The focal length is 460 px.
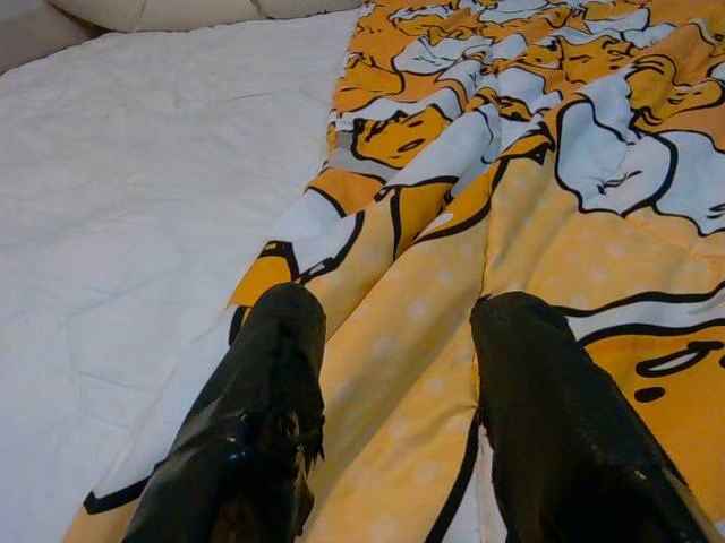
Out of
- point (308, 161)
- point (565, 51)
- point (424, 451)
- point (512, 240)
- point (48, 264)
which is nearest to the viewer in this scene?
point (424, 451)

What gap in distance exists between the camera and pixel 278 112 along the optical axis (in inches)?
23.30

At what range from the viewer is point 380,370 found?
0.219 meters

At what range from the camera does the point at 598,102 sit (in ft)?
1.368

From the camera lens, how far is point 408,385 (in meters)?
0.229

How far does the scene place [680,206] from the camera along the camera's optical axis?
316 millimetres

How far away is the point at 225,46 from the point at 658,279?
0.874 m

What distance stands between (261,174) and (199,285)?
0.167 m

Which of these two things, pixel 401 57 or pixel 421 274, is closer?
pixel 421 274

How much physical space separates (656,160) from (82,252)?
47.0 centimetres

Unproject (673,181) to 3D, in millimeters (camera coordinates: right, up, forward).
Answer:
(229, 63, 336)

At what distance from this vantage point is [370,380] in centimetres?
21.6

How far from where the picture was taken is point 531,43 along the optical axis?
66.4 centimetres

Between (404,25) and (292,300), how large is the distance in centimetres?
87.4

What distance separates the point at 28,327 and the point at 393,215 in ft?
0.865

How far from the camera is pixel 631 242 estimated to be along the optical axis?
0.956 feet

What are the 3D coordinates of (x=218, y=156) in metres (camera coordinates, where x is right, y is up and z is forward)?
(-0.158, 0.122, 0.507)

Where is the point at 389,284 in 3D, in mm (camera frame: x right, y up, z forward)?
(14, -9, 241)

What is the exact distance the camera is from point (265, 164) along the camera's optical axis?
0.477 metres

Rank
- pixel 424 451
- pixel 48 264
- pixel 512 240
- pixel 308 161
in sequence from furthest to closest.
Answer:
pixel 308 161
pixel 48 264
pixel 512 240
pixel 424 451

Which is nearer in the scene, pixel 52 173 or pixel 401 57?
pixel 52 173

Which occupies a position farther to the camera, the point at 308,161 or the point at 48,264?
the point at 308,161

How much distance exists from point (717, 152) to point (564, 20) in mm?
506
